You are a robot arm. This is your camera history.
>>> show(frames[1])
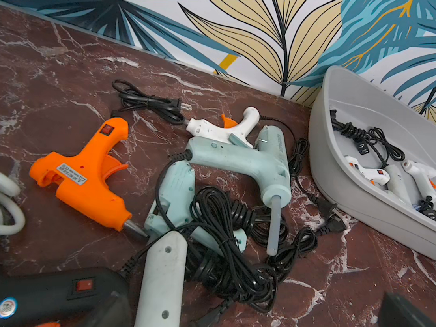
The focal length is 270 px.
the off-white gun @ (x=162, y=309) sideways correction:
Left 7.6 cm
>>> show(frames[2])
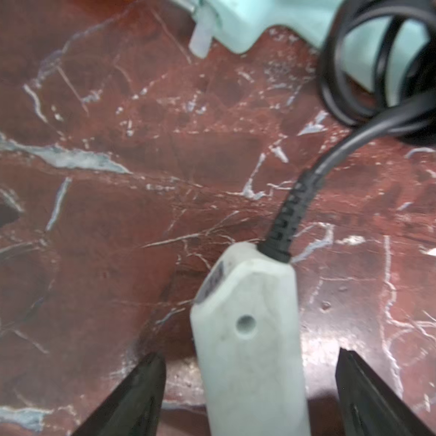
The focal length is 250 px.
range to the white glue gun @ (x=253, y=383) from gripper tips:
2.1 cm
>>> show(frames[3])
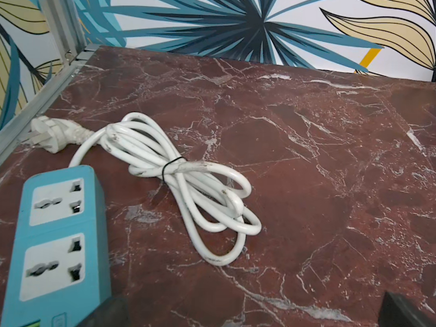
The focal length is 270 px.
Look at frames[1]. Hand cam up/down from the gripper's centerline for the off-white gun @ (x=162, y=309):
Down
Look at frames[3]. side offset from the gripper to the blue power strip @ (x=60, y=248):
Left 13.0 cm
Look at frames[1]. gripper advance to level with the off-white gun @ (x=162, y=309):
8.1 cm
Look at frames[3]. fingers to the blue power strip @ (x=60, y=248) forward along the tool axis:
7.0 cm
